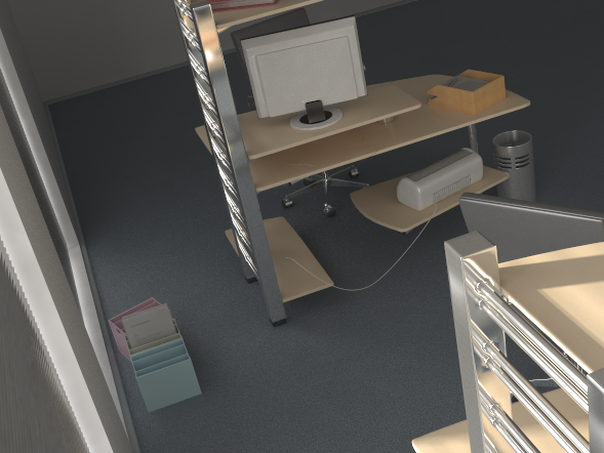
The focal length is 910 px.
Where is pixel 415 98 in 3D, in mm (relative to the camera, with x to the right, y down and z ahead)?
(525, -587, 4208)

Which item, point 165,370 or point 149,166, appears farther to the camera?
point 149,166

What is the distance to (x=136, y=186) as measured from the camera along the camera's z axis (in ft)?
20.4

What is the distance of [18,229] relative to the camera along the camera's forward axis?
2406 mm

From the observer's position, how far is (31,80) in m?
6.92

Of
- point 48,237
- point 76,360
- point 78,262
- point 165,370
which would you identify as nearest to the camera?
point 76,360

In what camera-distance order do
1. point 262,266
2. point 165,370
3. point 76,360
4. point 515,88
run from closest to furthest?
1. point 76,360
2. point 165,370
3. point 262,266
4. point 515,88

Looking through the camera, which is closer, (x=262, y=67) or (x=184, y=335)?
(x=262, y=67)

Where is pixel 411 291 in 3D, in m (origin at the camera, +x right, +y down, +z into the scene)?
(0.54, 0.32, 4.43)

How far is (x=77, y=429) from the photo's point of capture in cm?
260

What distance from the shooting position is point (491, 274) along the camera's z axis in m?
1.68

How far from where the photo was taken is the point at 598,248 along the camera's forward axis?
1.75 m

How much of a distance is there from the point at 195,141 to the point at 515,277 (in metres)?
5.18

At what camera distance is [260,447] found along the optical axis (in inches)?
143

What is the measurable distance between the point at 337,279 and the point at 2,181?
2533 millimetres

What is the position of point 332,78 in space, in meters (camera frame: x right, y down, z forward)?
(0.14, -0.67, 4.14)

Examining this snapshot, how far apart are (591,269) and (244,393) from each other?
2.50m

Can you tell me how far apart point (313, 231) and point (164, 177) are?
1.51m

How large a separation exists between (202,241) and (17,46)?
2.33 metres

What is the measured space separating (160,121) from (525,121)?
2889 mm

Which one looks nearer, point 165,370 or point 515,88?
point 165,370

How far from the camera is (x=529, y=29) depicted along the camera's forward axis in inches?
295

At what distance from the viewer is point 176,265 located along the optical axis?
5111 millimetres
